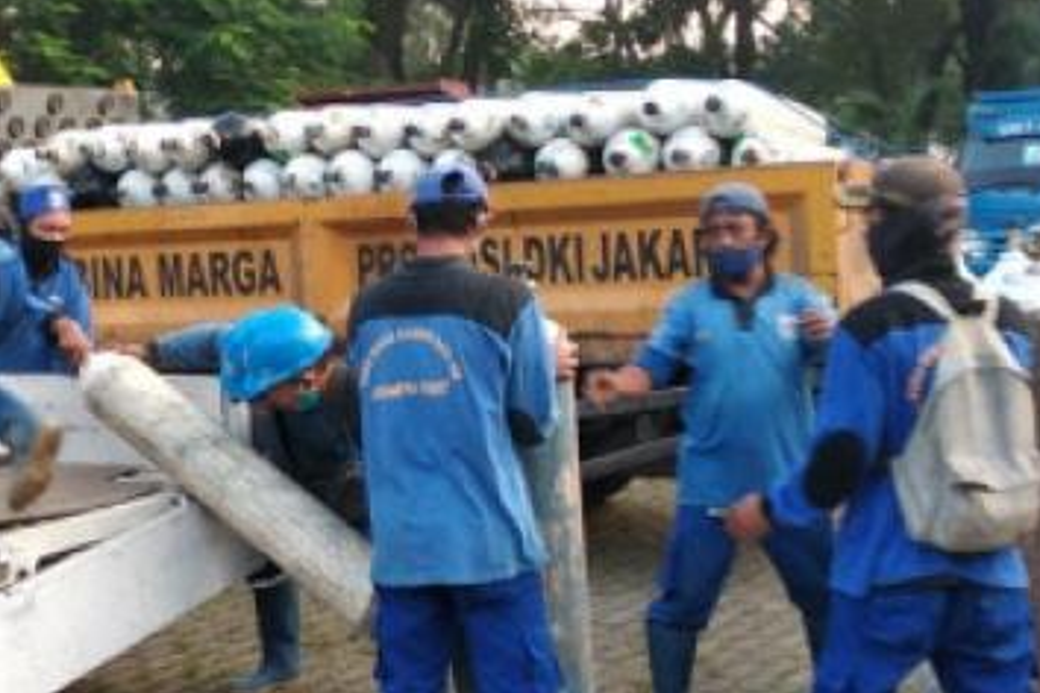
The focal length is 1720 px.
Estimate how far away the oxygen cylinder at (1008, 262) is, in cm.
488.1
